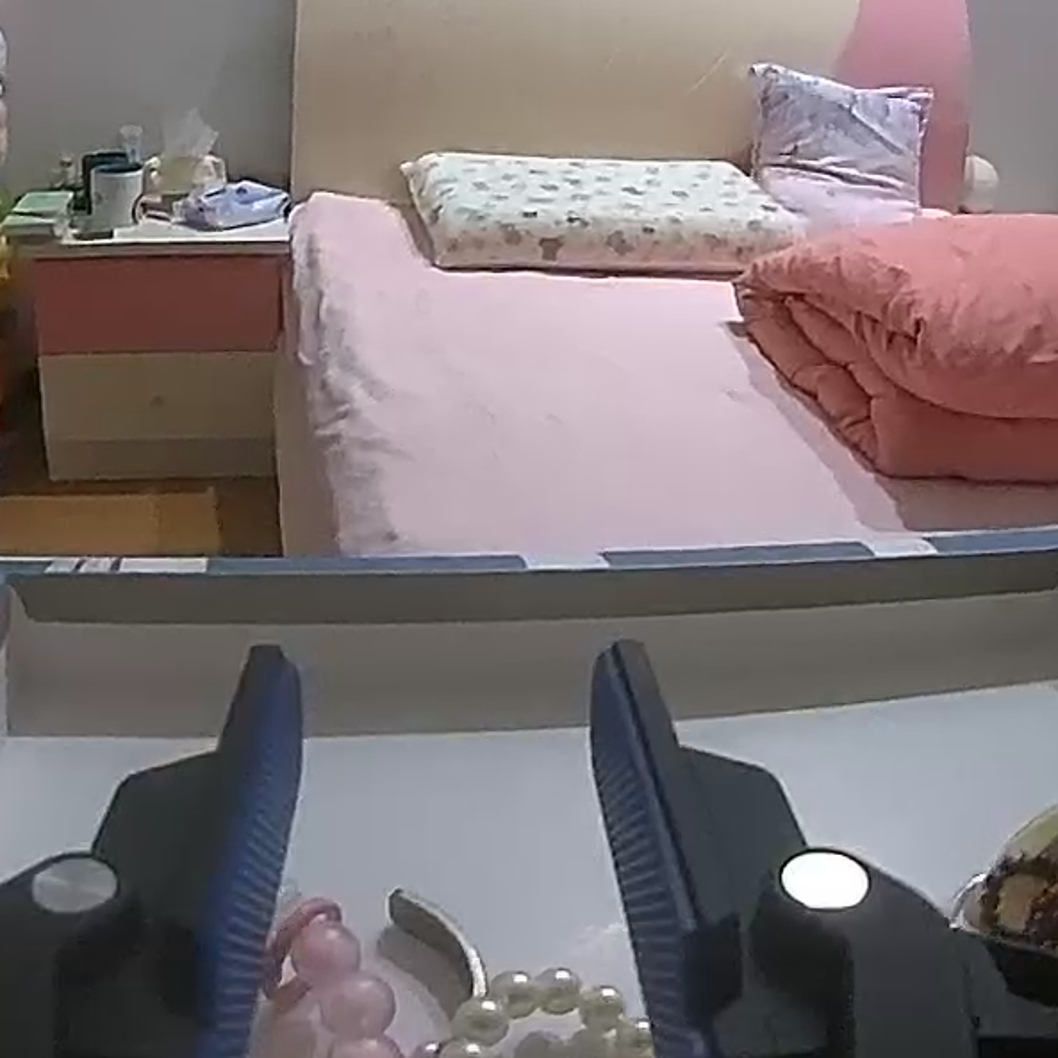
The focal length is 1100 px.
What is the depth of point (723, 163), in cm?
213.6
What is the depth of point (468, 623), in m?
0.28
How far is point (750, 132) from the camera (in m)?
2.13
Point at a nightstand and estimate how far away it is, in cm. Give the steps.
Position in the image: (159, 322)
Edges: (154, 220), (158, 477)
Span in pixels = sqrt((158 - 154)**2 + (477 - 220)**2) = 257 px
Actual span ~ 45.2 cm
Distance = focal length * actual span / span in pixels = 1100 * 45.2 / 257 = 193.5 cm
